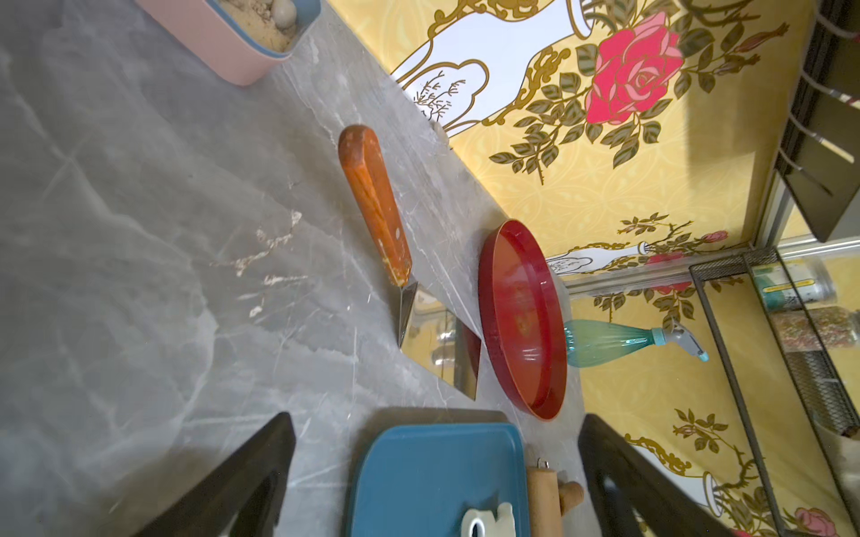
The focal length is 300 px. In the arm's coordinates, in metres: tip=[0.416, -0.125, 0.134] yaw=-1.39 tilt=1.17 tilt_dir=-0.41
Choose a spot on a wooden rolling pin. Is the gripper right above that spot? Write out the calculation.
Wooden rolling pin: at (553, 500)
Spot straight below the gripper: (247, 415)
Error right in the image ≈ 0.365 m
Error up in the image ≈ -0.104 m
Image right, in the arm's axes = (cos(yaw), sin(yaw)) = (cos(-1.39), sin(-1.39)) = (0.180, -0.984)
Image up, in the arm's axes = (-sin(yaw), cos(yaw)) = (0.984, 0.180)
Move = error right × image right + error up × image up = 0.365 × (0.180, -0.984) + (-0.104) × (0.984, 0.180) = (-0.037, -0.378) m
Goal = tip + move = (0.416, -0.125) + (-0.037, -0.378) = (0.379, -0.503) m
Length of the move = √((-0.037)² + (-0.378)²) = 0.380 m
Lined up (within 0.02 m)? 0.380 ≥ 0.02, so no
